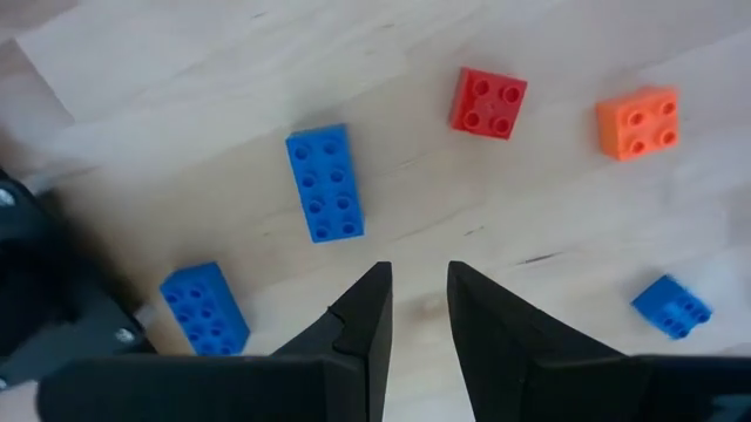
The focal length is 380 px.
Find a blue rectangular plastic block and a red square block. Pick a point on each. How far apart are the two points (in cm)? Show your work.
Blue rectangular plastic block: pixel (323, 183), depth ≈ 21.5 cm
Red square block: pixel (489, 102), depth ≈ 19.8 cm
Difference in the image plane ≈ 9.8 cm
Depth difference = 21.5 - 19.8 = 1.7 cm
Straight-line distance = √(difference in the image plane² + depth difference²) = √(9.8² + 1.7²) = 9.9 cm
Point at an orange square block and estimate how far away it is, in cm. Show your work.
Pixel: (636, 123)
Edge pixels: (629, 94), (649, 152)
Span in the image = √((649 - 629)² + (152 - 94)²) = 61 px
Actual span ≈ 3.4 cm
Distance from the camera = focal length · actual span / span in the image = 380 · 3.4 / 61 = 21.2 cm
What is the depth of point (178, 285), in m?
0.243
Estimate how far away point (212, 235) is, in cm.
24.9
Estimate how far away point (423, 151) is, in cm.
22.8
